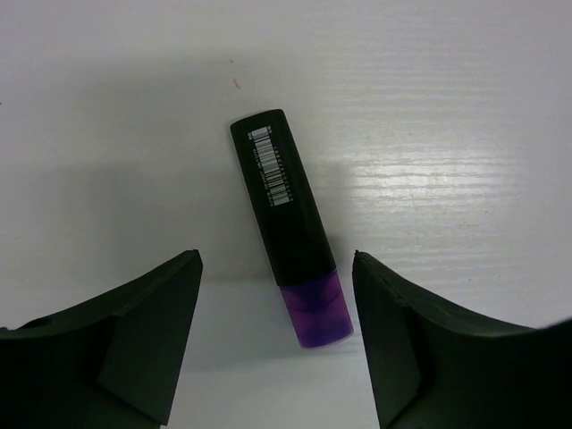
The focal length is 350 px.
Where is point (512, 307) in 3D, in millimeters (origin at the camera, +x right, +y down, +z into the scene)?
(108, 45, 168)

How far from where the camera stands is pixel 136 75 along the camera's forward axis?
0.15 meters

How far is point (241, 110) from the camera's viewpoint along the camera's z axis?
0.15 m

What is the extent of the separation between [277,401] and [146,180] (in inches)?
4.96

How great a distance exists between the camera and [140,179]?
6.18 inches

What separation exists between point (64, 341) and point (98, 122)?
119mm

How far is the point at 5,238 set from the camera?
0.16 meters

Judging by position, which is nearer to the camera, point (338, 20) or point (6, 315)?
point (338, 20)

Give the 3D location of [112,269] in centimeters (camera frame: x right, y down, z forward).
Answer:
(-8.4, 2.6, 16.4)

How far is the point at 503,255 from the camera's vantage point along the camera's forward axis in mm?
163

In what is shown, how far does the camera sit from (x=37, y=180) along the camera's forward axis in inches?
6.19

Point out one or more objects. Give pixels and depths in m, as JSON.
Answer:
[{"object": "purple highlighter", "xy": [290, 228], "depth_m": 0.147}]

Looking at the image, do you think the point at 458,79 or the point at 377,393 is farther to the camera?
the point at 458,79

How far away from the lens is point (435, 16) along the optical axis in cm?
14.6

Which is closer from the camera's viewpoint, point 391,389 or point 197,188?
point 391,389

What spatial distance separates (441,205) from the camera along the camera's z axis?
6.26 inches

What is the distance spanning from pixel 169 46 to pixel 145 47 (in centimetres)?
1.0

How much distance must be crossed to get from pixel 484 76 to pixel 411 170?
1.97 inches
